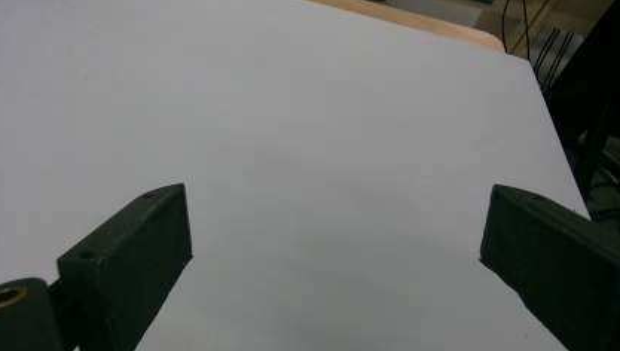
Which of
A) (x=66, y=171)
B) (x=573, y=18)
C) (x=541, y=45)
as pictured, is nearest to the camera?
(x=66, y=171)

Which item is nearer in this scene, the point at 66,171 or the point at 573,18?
the point at 66,171

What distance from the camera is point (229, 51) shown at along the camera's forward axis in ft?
0.893

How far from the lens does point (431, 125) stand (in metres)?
0.245

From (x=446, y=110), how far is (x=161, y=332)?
24.3cm

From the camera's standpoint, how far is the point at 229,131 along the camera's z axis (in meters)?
0.212

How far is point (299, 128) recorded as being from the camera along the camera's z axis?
0.729ft

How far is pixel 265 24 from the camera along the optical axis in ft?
1.018

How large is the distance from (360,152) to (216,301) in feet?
0.415

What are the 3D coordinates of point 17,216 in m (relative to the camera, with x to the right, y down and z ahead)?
(-0.143, 0.020, 0.155)

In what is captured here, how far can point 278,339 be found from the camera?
0.136 meters

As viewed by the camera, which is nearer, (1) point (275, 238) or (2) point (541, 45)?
(1) point (275, 238)

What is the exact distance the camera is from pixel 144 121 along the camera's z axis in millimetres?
207

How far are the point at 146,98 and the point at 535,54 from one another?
1485 millimetres

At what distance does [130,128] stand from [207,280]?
11.5 cm

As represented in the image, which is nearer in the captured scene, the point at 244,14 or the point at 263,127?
the point at 263,127

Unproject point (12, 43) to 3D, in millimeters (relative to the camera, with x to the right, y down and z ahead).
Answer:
(-224, -99, 241)

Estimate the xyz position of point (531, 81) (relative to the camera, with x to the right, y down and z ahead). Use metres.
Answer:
(0.214, -0.091, 0.311)

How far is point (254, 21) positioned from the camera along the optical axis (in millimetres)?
312

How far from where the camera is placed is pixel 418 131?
0.238 m

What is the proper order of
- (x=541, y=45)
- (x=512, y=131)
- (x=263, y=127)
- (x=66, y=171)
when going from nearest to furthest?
(x=66, y=171) < (x=263, y=127) < (x=512, y=131) < (x=541, y=45)

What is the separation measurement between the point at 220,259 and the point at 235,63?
0.561 feet

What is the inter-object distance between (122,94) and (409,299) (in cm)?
22.2
